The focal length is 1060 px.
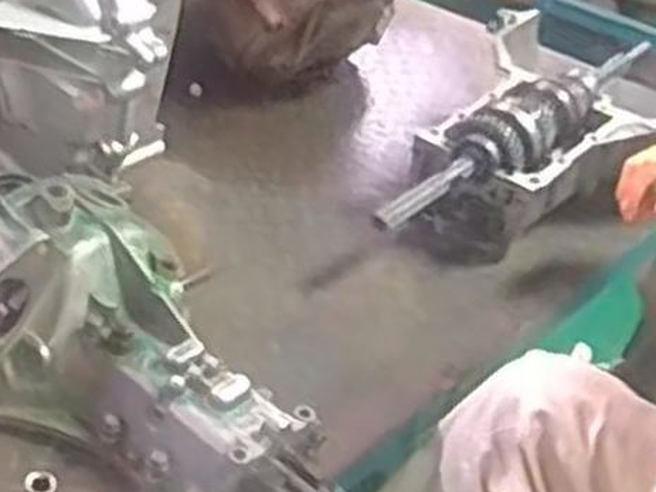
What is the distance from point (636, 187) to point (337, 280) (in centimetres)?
27.6

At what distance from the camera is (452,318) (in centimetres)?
108.5

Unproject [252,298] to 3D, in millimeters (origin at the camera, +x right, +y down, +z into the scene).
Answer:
(-73, 50, 1041)

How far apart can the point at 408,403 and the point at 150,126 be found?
0.37m

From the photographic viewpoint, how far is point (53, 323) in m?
0.83

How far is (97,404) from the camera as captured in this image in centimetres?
83.1

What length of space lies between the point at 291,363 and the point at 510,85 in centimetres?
43.9

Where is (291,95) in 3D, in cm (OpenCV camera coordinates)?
(-5.3, -19.1, 141.4)

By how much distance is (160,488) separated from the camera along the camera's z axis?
791mm

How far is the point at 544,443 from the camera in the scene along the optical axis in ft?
2.95

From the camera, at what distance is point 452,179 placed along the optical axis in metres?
1.13

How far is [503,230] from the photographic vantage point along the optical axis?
115.6 cm

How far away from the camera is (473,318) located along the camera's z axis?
1095 mm

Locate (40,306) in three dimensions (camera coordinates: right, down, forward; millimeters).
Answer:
(-227, 47, 829)

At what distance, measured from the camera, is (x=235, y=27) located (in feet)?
4.32

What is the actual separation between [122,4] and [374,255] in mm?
393

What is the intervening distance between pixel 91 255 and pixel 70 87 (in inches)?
7.29
